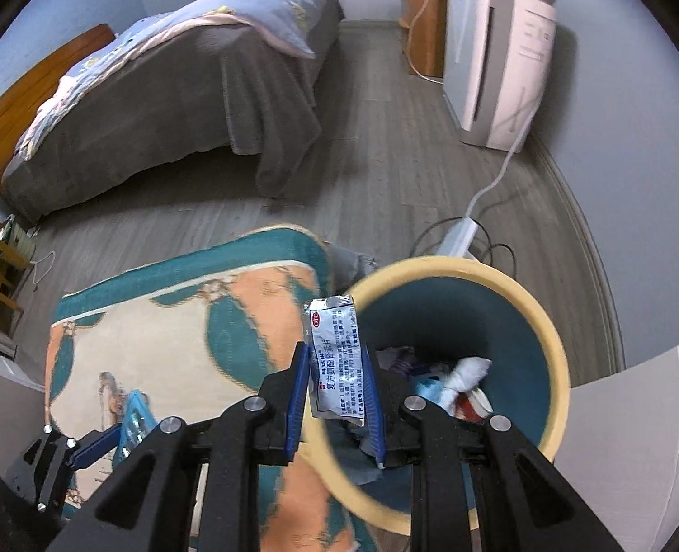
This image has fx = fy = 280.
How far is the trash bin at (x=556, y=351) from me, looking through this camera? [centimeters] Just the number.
20.9
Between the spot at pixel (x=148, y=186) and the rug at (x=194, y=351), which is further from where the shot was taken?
spot at pixel (x=148, y=186)
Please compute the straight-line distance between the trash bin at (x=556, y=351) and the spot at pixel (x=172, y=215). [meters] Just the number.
0.940
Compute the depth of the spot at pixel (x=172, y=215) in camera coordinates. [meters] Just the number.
0.736
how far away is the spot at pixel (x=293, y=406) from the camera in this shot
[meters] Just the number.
0.079
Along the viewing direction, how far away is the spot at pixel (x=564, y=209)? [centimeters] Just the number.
58.2
